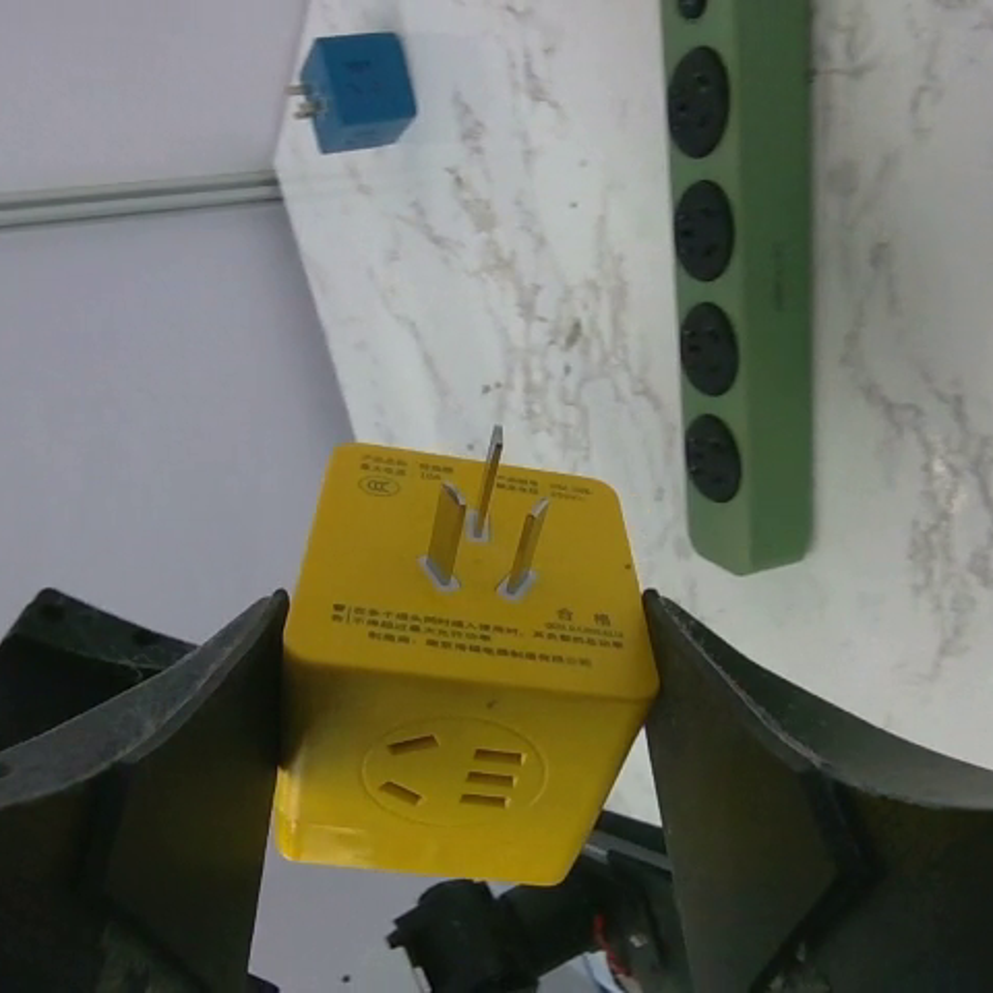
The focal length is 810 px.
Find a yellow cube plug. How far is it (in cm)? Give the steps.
Position in the image: (470, 673)
Edge pixels: (284, 635), (655, 669)
Size in pixels = sqrt((655 - 284)^2 + (669 - 635)^2) = 373 px
True size: about 5.8 cm
Depth = focal length * true size / size in pixels = 810 * 5.8 / 373 = 12.6 cm
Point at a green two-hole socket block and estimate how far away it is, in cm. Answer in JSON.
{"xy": [737, 52], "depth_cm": 27.0}
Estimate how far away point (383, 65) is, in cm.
55.4
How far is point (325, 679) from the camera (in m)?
0.120
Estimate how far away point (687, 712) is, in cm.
11.1
